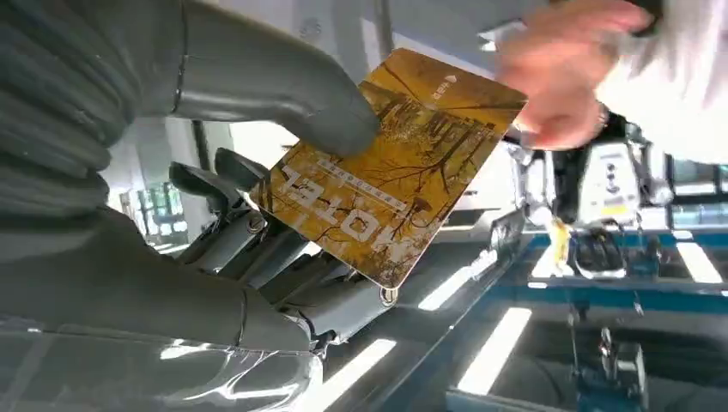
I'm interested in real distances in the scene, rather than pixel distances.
As the crow flies, the spot at pixel column 605, row 148 to the spot at pixel column 627, row 202 is 0.27 metres.
The camera depth at the spot at pixel column 627, row 202 is 1.66 metres.
Between the spot at pixel column 605, row 148 and the spot at pixel column 329, row 19, the one that comes first in depth is the spot at pixel column 329, row 19.
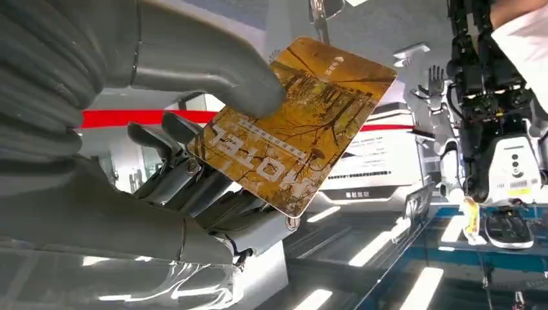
As the crow flies, the spot at pixel column 467, row 59 to the spot at pixel column 440, row 141 is 0.53 metres.
The camera depth at the spot at pixel column 386, row 59 is 3.30 metres.
Between the spot at pixel column 467, row 59 and the spot at pixel column 288, row 30, the one that comes first in depth is the spot at pixel column 288, row 30.
